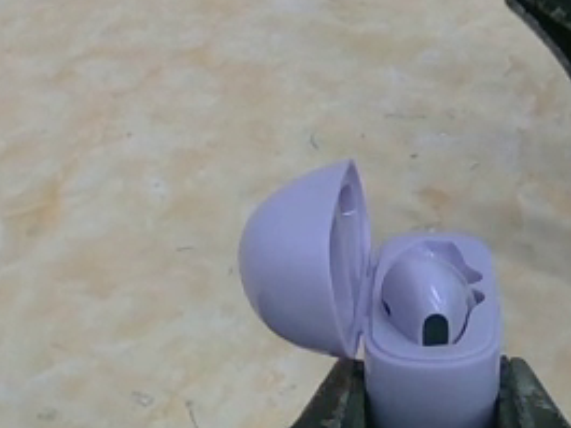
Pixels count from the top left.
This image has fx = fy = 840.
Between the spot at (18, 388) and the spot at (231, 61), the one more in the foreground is the spot at (18, 388).
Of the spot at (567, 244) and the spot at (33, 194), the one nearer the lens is the spot at (567, 244).
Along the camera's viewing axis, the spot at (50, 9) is 64.5 cm out.
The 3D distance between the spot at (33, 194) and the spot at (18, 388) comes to 13.5 cm.
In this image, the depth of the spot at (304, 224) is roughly 12.0 cm.
